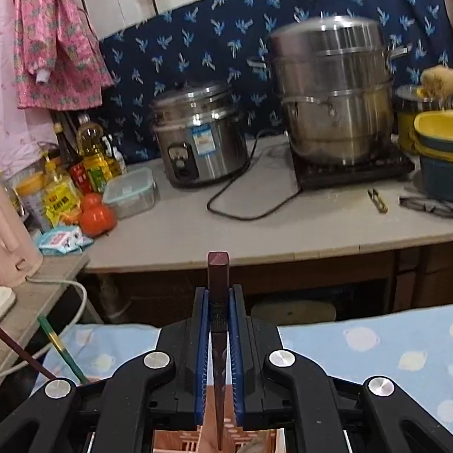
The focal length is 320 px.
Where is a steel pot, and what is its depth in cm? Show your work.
Position in the image: (198, 124)
Edges: (186, 87), (214, 180)
Apparent size = √((214 - 186)² + (180 - 87)²) = 97 px
Real size ≈ 25.9 cm
Depth = focal length × real size / apparent size = 320 × 25.9 / 97 = 85.4 cm
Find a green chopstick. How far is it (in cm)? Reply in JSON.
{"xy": [44, 322], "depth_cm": 26.1}
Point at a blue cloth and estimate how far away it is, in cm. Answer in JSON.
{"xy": [205, 41], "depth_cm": 91.2}
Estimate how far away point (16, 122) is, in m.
0.91
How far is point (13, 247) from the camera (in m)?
0.56
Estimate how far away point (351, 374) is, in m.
0.34
